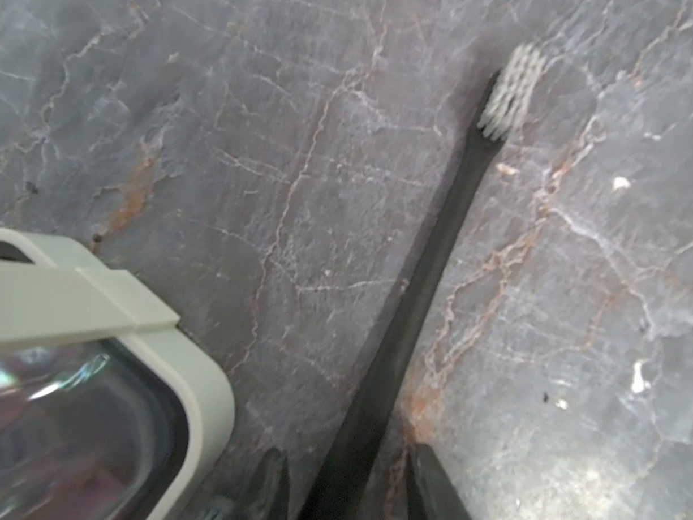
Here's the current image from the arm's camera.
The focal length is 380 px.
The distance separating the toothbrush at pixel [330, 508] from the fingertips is 1 cm.
